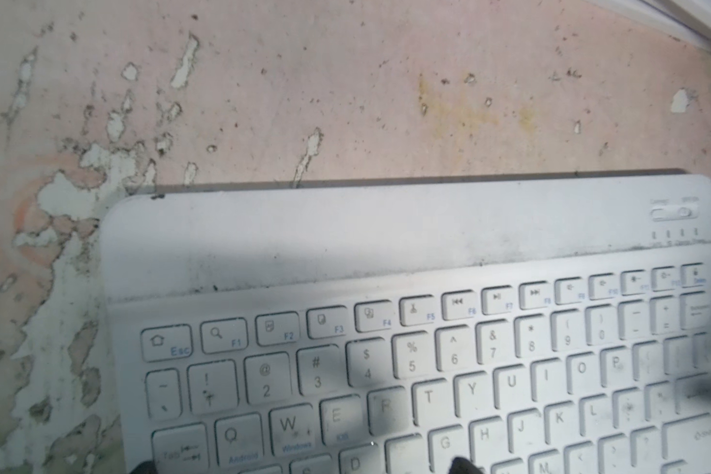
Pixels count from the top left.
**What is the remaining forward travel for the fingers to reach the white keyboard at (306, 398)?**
10 mm.

